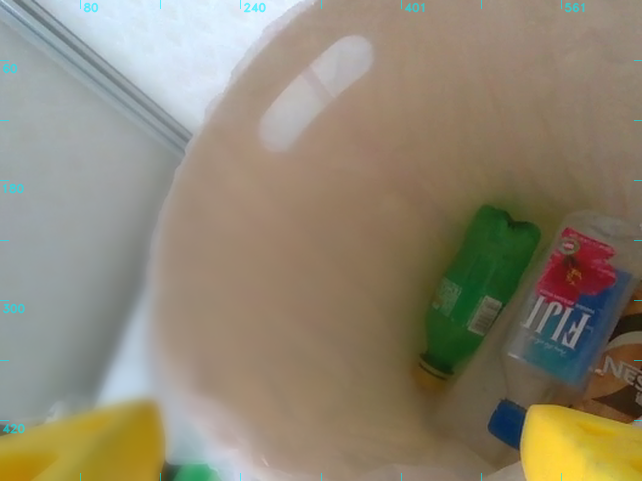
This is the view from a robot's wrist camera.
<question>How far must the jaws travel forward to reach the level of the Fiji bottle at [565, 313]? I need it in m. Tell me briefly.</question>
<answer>0.18 m ahead.</answer>
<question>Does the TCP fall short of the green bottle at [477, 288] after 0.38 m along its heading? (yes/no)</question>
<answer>no</answer>
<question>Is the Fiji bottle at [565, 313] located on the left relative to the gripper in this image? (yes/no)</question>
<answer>no</answer>
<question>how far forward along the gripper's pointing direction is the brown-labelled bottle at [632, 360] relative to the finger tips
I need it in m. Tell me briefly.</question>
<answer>The brown-labelled bottle at [632, 360]: 0.19 m.</answer>
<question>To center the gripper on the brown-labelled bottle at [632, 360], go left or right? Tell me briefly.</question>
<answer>Should be right.</answer>
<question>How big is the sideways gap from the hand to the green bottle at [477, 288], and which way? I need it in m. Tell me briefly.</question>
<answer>I'd say 0.10 m right.</answer>
